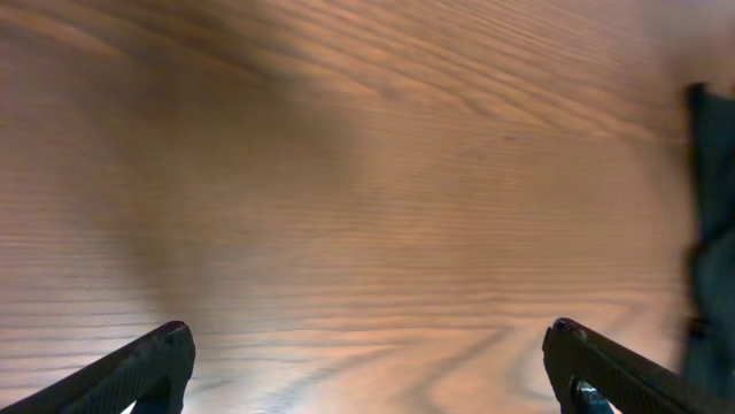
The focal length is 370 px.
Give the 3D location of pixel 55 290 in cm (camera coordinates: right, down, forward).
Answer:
(-15.7, 4.2, 18.4)

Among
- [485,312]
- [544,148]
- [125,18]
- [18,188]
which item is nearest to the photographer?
[18,188]

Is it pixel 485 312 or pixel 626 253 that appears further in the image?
pixel 626 253

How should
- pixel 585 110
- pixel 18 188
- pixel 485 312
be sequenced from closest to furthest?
pixel 18 188, pixel 485 312, pixel 585 110

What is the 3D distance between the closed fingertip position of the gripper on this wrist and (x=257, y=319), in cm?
15.0

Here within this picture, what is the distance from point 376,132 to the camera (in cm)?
27.2

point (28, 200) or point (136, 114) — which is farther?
point (136, 114)

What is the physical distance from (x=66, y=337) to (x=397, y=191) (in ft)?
0.69

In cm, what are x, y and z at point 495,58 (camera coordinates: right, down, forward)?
(11.2, -13.3, 33.2)

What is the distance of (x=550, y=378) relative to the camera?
9.4 cm

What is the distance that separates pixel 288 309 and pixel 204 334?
0.05 m

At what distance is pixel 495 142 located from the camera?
0.32 meters

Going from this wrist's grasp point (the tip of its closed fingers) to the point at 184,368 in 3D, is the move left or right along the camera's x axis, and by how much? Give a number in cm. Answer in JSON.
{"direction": "left", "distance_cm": 4.6}

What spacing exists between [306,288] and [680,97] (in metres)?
0.53

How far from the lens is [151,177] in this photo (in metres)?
0.21

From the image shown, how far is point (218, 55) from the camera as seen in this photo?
0.23 meters

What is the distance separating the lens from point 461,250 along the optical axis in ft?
0.98

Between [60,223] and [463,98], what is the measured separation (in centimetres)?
28.4

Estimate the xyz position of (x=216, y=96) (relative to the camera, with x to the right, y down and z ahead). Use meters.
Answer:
(-0.093, -0.067, 0.226)

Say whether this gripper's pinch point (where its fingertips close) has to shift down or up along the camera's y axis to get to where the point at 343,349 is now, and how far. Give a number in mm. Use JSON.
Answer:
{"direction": "down", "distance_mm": 61}

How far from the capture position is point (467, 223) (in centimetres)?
30.3

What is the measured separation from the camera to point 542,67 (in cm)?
35.9

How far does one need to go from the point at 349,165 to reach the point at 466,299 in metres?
0.14

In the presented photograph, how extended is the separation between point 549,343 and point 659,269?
43.1 centimetres

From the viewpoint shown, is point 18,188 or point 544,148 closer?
point 18,188

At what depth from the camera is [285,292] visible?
0.23 m

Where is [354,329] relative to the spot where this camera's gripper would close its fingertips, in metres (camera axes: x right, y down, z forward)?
(-0.010, 0.049, 0.157)
